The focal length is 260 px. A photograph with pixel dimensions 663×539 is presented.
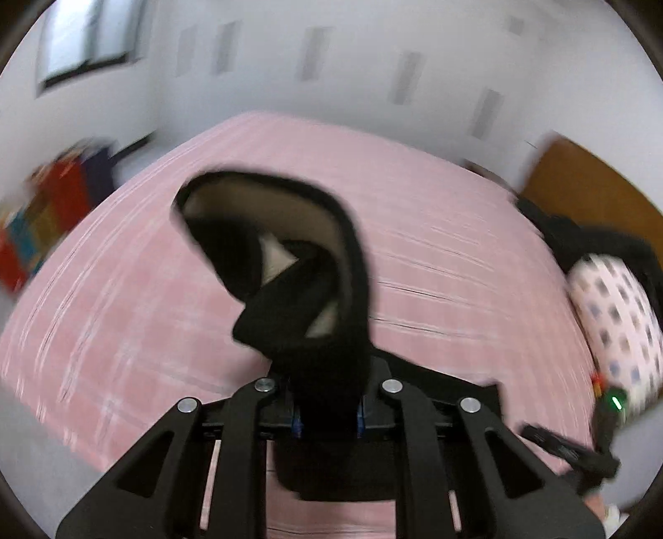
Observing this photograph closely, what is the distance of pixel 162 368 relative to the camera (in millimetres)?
281

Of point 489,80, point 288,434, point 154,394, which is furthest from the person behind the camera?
point 489,80

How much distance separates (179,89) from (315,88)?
1.337m

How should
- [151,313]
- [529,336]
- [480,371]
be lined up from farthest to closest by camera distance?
[529,336] → [480,371] → [151,313]

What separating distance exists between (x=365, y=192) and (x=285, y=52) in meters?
1.799

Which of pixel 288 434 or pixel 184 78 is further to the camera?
pixel 184 78

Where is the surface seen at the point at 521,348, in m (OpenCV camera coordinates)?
(0.445, 0.183, 0.458)

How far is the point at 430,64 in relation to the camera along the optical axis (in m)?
1.503

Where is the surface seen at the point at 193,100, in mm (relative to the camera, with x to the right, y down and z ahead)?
(-1312, -1613, 1775)

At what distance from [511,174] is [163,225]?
8.967 feet

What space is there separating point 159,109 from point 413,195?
263.6 cm

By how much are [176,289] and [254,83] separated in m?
2.161

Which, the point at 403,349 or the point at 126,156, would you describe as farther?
the point at 126,156

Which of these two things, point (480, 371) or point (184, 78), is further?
point (184, 78)

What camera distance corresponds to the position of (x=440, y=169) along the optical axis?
1.261 metres

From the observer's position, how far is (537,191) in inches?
54.29

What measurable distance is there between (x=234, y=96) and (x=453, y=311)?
2375 mm

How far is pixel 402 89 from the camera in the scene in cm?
170.9

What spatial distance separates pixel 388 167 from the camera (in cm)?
102.2

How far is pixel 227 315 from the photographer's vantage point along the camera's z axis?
372 millimetres

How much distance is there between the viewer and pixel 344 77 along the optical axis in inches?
66.09

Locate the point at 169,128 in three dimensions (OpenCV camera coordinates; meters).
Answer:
(-1.678, -1.465, 1.954)

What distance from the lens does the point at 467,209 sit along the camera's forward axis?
935mm
